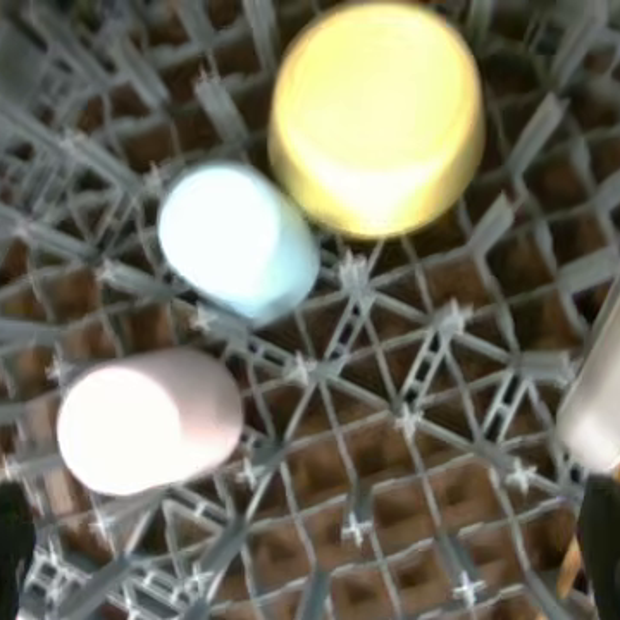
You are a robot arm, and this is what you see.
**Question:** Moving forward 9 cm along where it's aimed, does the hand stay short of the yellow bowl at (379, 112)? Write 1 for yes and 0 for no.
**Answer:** 1

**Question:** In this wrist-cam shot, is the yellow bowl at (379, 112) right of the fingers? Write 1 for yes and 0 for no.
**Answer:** 1

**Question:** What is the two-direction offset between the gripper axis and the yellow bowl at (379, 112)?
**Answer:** 3.4 cm right, 4.0 cm up

